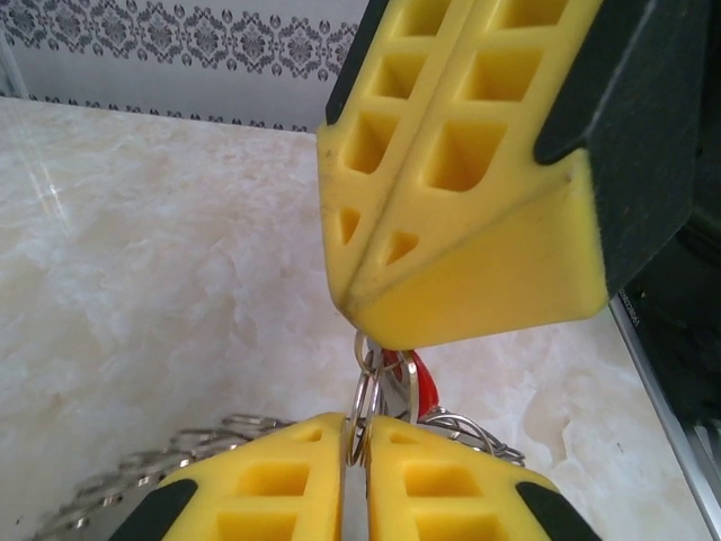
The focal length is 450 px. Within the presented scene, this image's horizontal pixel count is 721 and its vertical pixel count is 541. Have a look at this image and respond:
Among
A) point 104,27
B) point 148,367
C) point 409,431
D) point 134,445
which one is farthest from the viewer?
point 104,27

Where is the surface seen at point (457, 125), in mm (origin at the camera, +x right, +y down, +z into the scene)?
(15, -21, 63)

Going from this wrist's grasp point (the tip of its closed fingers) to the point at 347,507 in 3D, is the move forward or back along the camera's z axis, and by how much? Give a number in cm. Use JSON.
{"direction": "forward", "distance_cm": 12.8}

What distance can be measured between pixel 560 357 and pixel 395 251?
0.280 metres

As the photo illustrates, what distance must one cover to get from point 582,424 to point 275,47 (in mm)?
523

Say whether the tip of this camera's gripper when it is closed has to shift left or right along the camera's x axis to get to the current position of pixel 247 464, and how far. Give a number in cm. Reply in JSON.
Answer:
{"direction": "left", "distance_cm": 1.8}

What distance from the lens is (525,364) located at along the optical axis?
297mm

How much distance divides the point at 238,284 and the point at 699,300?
32.5 centimetres

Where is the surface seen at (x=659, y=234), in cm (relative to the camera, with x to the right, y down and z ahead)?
(5.4, -0.7, 7.8)

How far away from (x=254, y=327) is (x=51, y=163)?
1.010 feet

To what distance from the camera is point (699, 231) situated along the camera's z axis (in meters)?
0.275

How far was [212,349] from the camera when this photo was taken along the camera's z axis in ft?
0.942

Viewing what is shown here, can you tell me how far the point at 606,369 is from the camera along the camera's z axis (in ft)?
0.980

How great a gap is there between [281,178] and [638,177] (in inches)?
16.25

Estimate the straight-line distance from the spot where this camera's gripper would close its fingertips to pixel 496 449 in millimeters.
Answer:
186

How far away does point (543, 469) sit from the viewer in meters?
0.243

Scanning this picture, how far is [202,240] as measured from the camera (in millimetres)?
369

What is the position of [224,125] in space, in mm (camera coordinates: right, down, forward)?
(-155, -179, 533)

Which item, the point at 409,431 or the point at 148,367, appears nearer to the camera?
the point at 409,431

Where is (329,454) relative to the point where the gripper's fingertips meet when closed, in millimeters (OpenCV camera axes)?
(-5, -5, -22)

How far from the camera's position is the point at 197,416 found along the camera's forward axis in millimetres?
252

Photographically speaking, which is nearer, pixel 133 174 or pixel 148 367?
pixel 148 367

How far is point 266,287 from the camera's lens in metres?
0.333

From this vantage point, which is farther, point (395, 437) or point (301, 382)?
point (301, 382)

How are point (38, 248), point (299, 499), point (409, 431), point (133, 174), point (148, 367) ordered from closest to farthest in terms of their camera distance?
1. point (299, 499)
2. point (409, 431)
3. point (148, 367)
4. point (38, 248)
5. point (133, 174)

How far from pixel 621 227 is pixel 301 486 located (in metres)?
0.063

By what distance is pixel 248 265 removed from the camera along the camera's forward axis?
350 millimetres
